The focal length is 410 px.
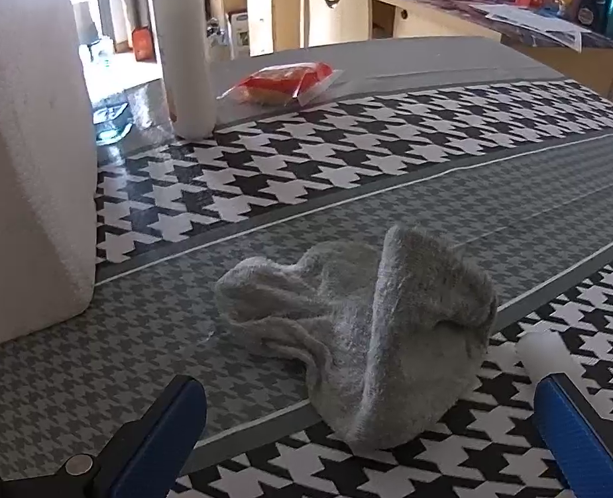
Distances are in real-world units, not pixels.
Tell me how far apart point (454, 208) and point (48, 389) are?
24.2cm

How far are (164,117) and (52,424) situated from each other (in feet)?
0.89

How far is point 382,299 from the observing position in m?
0.12

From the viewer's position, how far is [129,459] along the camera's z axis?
74mm

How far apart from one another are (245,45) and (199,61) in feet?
7.57

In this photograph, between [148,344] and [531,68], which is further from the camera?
[531,68]

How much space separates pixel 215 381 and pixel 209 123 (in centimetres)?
20.7

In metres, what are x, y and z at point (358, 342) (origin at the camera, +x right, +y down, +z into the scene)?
(0.020, 0.037, 0.157)

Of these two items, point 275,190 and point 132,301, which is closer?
point 132,301

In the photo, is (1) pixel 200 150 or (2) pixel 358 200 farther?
(1) pixel 200 150

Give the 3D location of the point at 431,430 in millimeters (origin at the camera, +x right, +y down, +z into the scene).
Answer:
(46, 69, 140)

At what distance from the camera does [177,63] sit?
0.26 metres

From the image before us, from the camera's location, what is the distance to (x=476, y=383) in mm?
152

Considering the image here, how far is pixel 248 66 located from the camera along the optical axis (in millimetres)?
414

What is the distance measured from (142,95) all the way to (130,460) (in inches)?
15.57

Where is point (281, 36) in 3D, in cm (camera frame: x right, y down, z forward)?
(-14.0, -93.9, 164.2)

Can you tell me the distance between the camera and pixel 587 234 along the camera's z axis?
8.38 inches

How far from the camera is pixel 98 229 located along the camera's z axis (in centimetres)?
23.3

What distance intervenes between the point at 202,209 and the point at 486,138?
22.0 cm

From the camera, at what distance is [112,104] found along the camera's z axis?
30.7 cm

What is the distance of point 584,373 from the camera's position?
0.484 ft

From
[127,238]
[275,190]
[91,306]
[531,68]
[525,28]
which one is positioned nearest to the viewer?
[91,306]

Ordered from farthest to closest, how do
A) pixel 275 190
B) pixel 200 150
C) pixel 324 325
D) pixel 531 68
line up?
pixel 531 68, pixel 200 150, pixel 275 190, pixel 324 325
